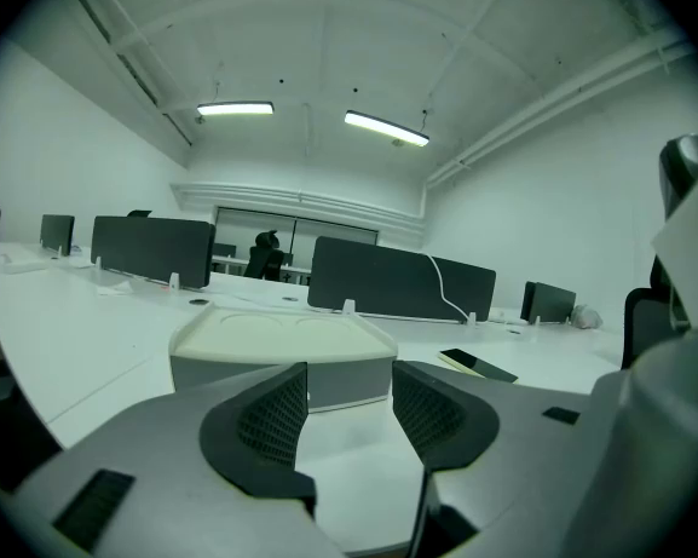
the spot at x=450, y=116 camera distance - 192.2 cm
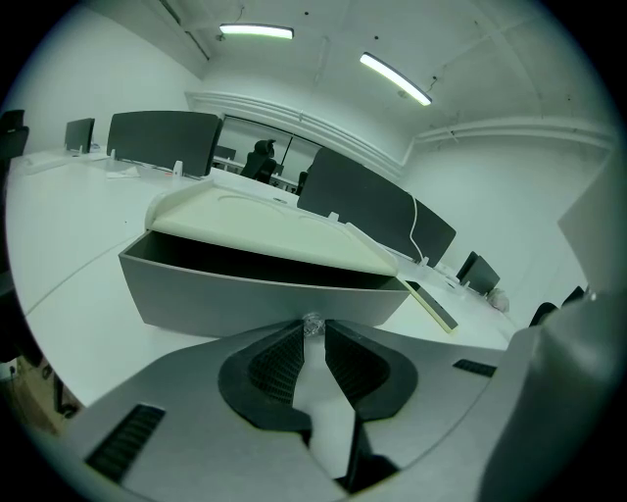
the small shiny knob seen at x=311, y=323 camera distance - 10.8 cm
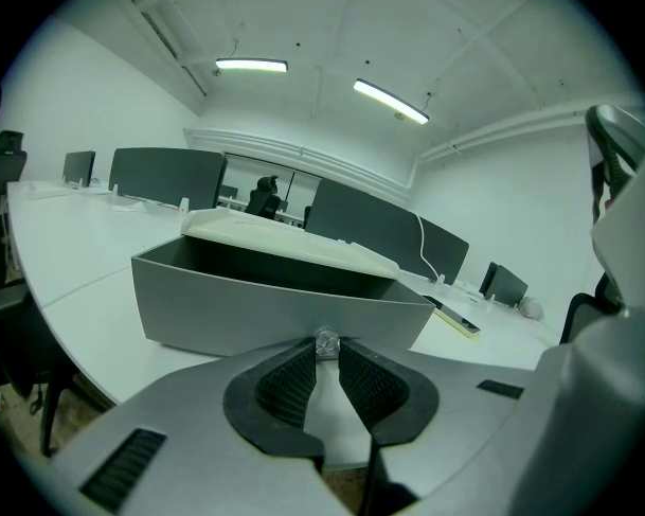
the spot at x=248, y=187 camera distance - 340.5 cm
